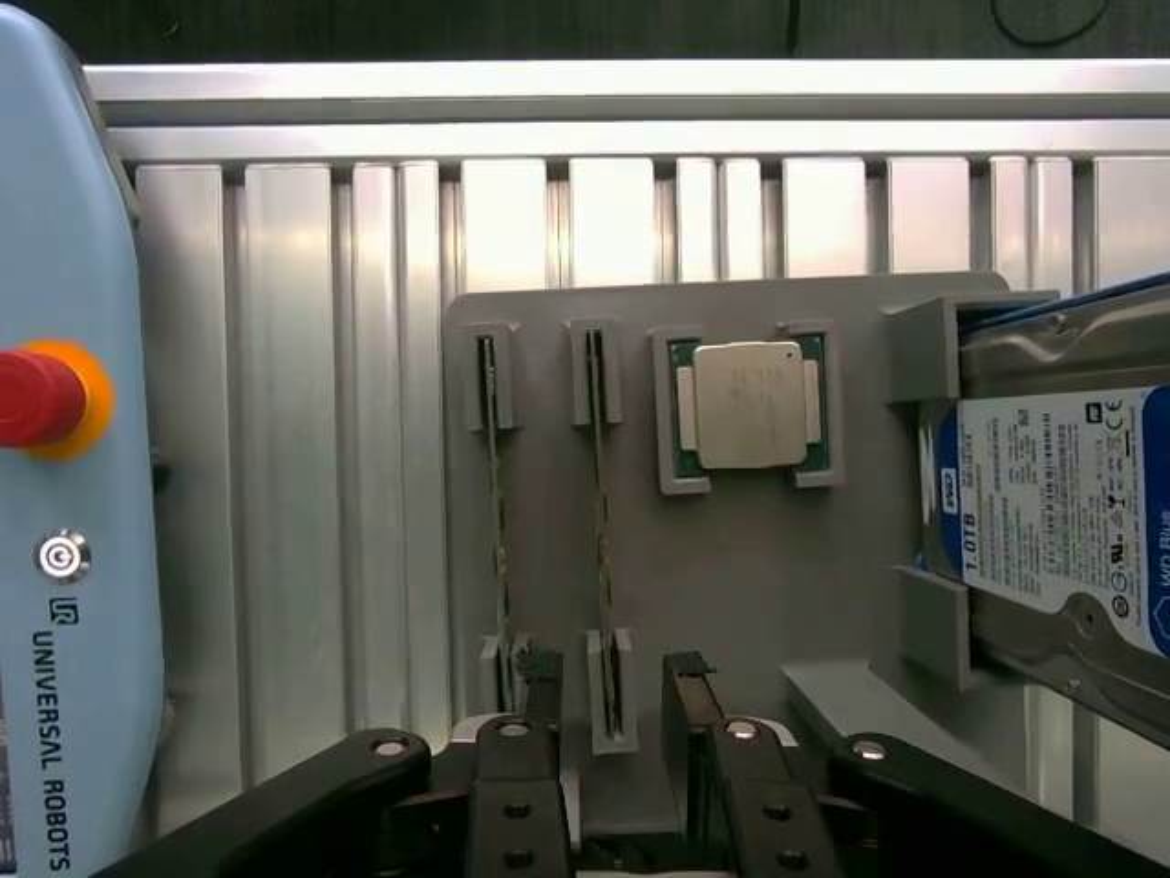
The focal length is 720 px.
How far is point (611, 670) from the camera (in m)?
0.245
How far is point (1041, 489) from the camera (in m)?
0.192
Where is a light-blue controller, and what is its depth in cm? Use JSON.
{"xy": [79, 580], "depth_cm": 22.9}
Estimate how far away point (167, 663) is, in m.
0.265
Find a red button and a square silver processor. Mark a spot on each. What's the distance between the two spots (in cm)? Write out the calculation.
Red button: at (42, 392), depth ≈ 20.7 cm
Square silver processor: at (750, 383), depth ≈ 24.7 cm
Gap across the image ≈ 21.4 cm
Depth gap = 24.7 - 20.7 = 4.0 cm
Total distance = sqrt(gap across the image^2 + depth gap^2) = sqrt(21.4^2 + 4.0^2) = 21.8 cm
